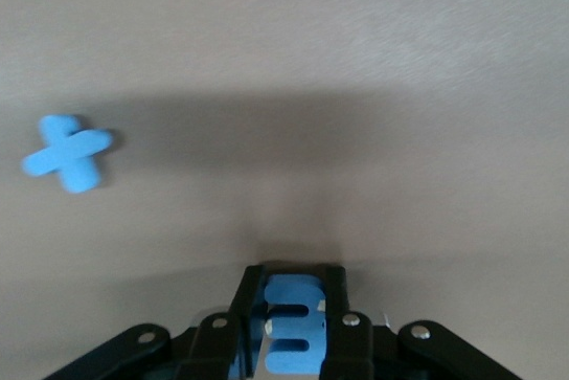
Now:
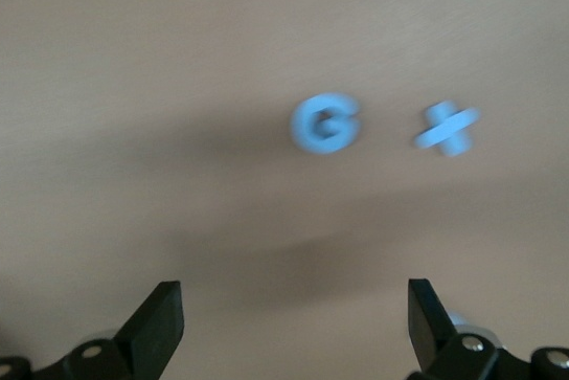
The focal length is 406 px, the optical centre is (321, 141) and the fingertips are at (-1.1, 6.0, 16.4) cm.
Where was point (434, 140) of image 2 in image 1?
[39, 168]
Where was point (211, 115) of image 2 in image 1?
out of view
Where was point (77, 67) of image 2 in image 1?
out of view
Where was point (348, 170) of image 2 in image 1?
out of view
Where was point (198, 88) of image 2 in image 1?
out of view
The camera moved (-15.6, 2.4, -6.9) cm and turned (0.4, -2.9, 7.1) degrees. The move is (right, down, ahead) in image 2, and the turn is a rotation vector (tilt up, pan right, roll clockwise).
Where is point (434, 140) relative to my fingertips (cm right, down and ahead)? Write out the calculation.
Same point in image 1: (39, 168)
Lens distortion: small
Without the rotation = (39, 168) rotated by (-0.4, 2.9, -7.1) degrees = (74, 202)
Shift in x = 74 - 434 = -360 px
Pixels from centre = 74 - 321 = -247 px
Depth = (focal length × move right - pixels from centre × move ahead) / shift = (406 × (-15.6) - (-247) × (-6.9)) / (-360) = (-6333.6 - 1704.3) / (-360) = -8037.9 / (-360) = 22.3 cm
Right of the camera = (x - centre x) × depth / focal length = (434 - 321) × 22.3 / 406 = 6.2 cm
Down from the camera = (y - centre y) × depth / focal length = (140 - 141) × 22.3 / 406 = -0.1 cm
From the fingertips = (right, down, depth) - fingertips = (6.2, -0.1, 22.3) - (-1.1, 6.0, 16.4) = (7.3, -6.1, 5.9) cm
Is that point where the fingertips would close? no
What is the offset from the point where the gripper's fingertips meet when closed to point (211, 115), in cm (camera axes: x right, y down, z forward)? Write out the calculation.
Same point in image 1: out of view, so can't triangulate
Depth by eye ≈ 22.8 cm
Right of the camera = (x - centre x) × depth / focal length = (211 - 321) × 22.8 / 406 = -6.2 cm
Down from the camera = (y - centre y) × depth / focal length = (115 - 141) × 22.8 / 406 = -1.5 cm
From the fingertips = (right, down, depth) - fingertips = (-6.2, -1.5, 22.8) - (-1.1, 6.0, 16.4) = (-5.1, -7.5, 6.4) cm
Is that point where the fingertips would close? no
